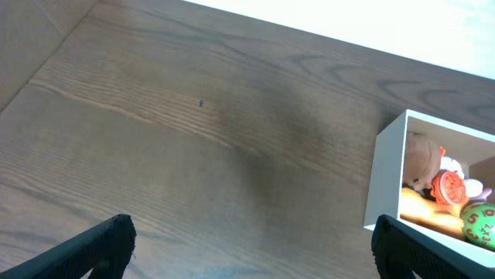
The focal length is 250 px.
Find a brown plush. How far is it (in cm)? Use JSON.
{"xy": [421, 157], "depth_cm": 39.1}
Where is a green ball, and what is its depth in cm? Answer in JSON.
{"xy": [478, 212], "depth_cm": 36.2}
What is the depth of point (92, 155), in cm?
46.1
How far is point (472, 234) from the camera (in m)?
0.361
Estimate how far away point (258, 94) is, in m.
0.530
